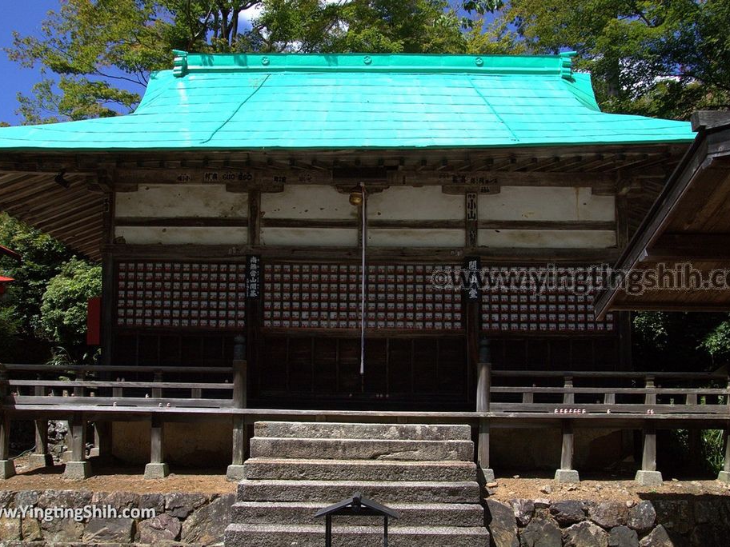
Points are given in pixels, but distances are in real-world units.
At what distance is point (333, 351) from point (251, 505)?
329cm

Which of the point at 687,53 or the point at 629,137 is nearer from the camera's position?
the point at 629,137

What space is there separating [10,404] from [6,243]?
17.1 metres

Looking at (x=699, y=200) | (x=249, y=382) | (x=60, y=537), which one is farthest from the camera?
(x=249, y=382)

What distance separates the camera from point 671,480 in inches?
364

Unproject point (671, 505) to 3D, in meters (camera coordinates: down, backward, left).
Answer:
(2.87, -8.15, -3.78)

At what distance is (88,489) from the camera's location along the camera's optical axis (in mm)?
8335

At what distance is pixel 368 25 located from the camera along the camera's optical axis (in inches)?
918

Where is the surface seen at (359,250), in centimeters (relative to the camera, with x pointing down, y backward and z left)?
(-35, -1016, 8)

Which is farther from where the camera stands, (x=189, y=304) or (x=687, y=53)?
(x=687, y=53)

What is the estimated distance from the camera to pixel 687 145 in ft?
29.1

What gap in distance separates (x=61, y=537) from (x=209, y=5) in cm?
2016

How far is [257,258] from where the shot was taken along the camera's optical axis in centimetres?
1005

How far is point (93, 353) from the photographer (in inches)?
730

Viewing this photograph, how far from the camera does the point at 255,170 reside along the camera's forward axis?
1009cm

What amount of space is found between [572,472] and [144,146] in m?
7.25

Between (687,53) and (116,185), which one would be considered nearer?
(116,185)

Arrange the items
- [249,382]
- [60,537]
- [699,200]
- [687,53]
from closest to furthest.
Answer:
[699,200]
[60,537]
[249,382]
[687,53]

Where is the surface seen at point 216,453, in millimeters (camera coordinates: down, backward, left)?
(2648, -9700, 2188)

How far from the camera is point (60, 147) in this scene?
29.3ft

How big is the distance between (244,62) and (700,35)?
1215 centimetres

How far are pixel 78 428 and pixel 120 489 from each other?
49.5 inches

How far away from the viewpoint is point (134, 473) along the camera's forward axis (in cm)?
913
